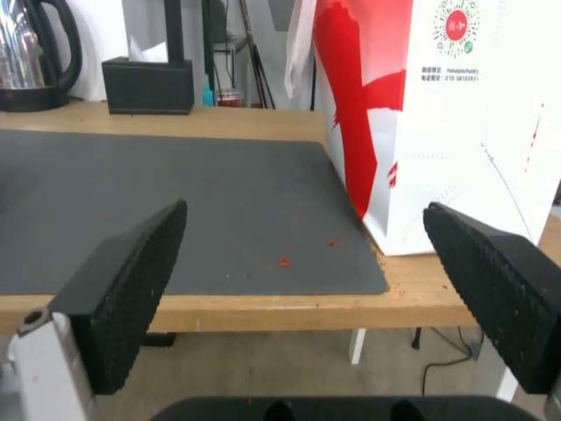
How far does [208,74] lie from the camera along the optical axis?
140.6 cm

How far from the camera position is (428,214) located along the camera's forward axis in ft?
0.386

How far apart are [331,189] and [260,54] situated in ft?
8.271

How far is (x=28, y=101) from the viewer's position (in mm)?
675

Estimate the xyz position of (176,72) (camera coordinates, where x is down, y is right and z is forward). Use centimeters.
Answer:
(-25.9, -26.8, 70.9)

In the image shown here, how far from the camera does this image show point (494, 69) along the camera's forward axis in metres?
0.255

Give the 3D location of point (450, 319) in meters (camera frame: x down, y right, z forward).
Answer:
(0.079, 0.160, 0.265)

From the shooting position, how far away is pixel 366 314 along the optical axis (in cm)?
25.8

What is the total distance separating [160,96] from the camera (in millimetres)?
724

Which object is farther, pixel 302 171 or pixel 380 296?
pixel 302 171

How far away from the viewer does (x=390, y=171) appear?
28.4 centimetres

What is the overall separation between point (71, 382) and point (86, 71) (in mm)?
937

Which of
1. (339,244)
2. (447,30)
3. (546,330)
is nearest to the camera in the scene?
(546,330)

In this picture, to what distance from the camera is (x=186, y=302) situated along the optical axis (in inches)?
10.07

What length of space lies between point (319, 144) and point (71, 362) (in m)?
0.581

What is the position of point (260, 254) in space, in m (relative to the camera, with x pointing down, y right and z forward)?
(0.039, -0.024, 0.319)

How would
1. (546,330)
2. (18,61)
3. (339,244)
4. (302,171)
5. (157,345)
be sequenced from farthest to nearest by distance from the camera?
(157,345)
(18,61)
(302,171)
(339,244)
(546,330)

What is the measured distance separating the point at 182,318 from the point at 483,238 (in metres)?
0.234

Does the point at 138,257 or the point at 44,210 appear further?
the point at 44,210

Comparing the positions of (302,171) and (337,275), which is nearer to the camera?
(337,275)

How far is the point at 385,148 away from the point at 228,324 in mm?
199

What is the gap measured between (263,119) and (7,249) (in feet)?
1.882

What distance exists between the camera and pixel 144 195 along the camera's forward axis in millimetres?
426
